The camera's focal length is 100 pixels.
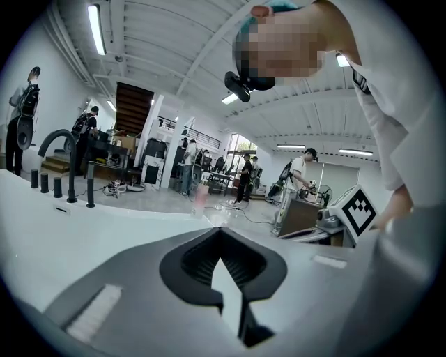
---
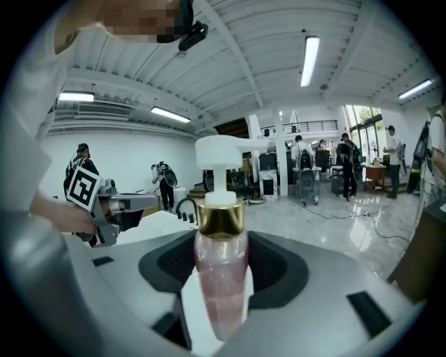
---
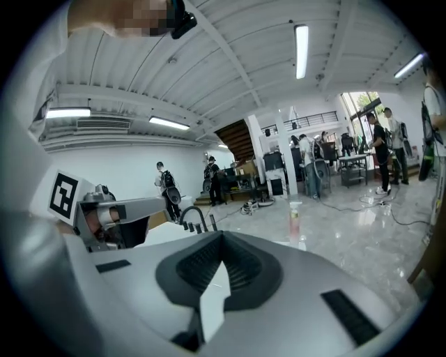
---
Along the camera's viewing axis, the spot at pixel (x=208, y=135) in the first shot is 5.55 m out.
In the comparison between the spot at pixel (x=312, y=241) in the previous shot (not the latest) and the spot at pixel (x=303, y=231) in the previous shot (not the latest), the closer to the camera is the spot at pixel (x=312, y=241) in the previous shot (not the latest).
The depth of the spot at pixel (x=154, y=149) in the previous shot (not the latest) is 3.07 m.
